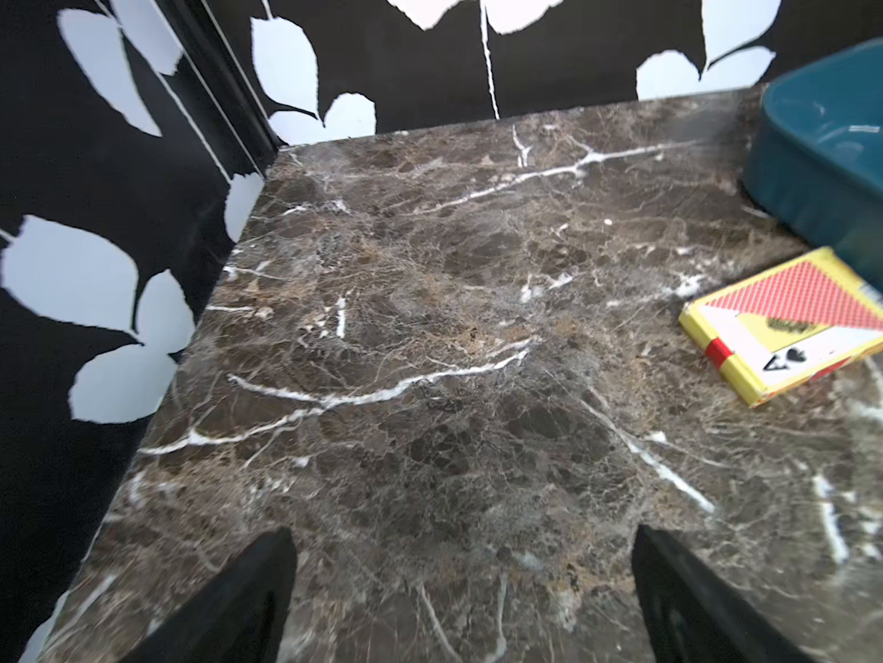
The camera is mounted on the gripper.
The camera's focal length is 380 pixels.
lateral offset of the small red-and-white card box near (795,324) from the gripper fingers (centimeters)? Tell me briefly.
Looks like 19.8 centimeters to the right.
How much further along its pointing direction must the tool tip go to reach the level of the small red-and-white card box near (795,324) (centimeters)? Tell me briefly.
14.2 centimeters in the pointing direction.
